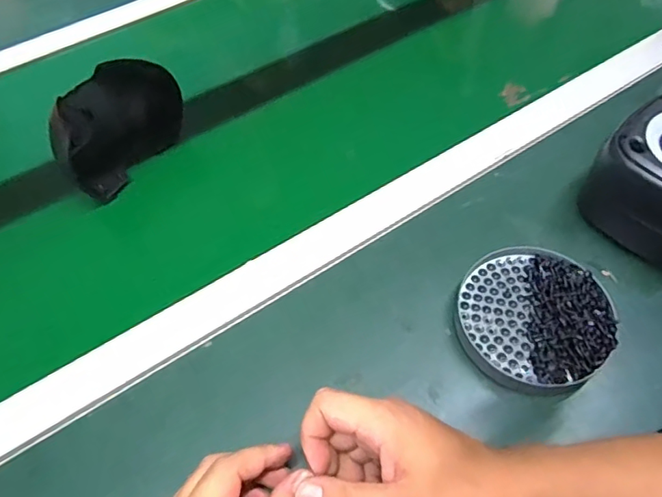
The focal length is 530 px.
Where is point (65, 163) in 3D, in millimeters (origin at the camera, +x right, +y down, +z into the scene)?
(-223, -71, 443)

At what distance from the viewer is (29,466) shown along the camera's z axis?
36.3 cm

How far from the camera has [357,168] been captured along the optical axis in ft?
3.96

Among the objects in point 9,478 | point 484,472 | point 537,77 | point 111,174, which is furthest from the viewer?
point 537,77

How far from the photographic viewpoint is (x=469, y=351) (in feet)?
1.28

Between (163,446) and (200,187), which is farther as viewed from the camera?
(200,187)

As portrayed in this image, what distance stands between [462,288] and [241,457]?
0.21 metres

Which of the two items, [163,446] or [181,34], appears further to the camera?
[181,34]

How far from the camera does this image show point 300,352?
1.320ft

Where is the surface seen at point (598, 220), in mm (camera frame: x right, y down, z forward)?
(227, -24, 450)

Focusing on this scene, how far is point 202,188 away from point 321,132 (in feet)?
0.95

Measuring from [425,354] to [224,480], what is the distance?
0.566 ft

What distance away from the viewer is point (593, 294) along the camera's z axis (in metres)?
0.40

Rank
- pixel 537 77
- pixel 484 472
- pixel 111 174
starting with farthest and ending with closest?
pixel 537 77 > pixel 111 174 > pixel 484 472

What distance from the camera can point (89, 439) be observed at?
371 mm

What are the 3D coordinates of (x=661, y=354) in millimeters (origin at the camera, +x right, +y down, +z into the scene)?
(240, 77, 384)

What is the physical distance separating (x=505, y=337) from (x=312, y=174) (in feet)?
2.86

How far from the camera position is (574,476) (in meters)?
0.29

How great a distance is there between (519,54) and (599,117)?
0.59 metres

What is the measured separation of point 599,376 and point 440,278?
13.2cm

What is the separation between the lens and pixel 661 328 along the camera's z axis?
0.40 meters

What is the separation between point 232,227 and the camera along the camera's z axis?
118.5 centimetres
